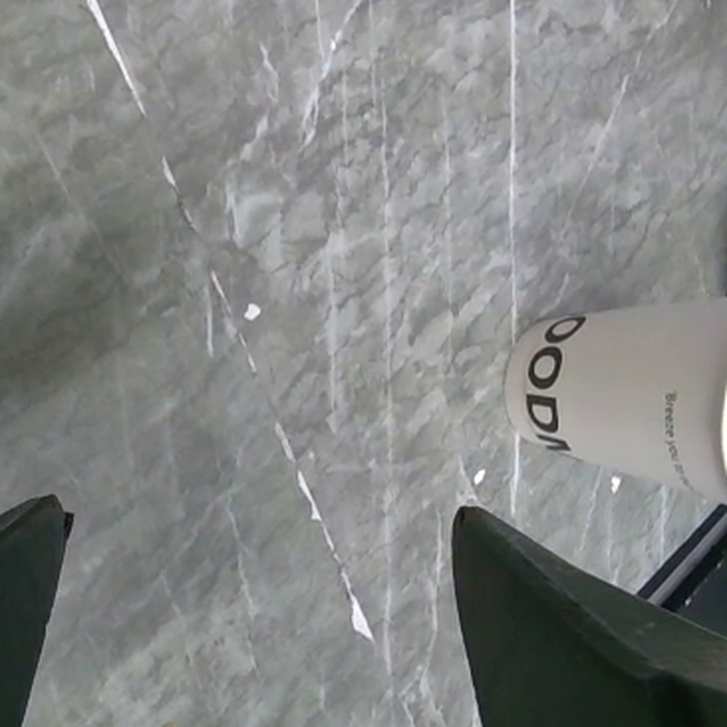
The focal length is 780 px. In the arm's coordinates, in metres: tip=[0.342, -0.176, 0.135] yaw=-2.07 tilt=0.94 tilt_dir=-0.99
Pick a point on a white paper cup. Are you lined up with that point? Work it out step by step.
White paper cup: at (710, 398)
Spot straight below the gripper: (62, 452)
Gap right in the image ≈ 0.194 m
Gap up in the image ≈ 0.019 m
Image right, in the arm's axes = (cos(yaw), sin(yaw)) = (cos(-2.07), sin(-2.07)) = (-0.479, -0.878)
Image up, in the arm's axes = (-sin(yaw), cos(yaw)) = (0.878, -0.479)
Move = gap right × image right + gap up × image up = 0.194 × (-0.479, -0.878) + 0.019 × (0.878, -0.479) = (-0.076, -0.179) m
New position = tip + move = (0.342, -0.176) + (-0.076, -0.179) = (0.266, -0.355) m
Length of the move = √((-0.076)² + (-0.179)²) = 0.194 m
Lined up (within 0.02 m)? 0.194 ≥ 0.02, so no
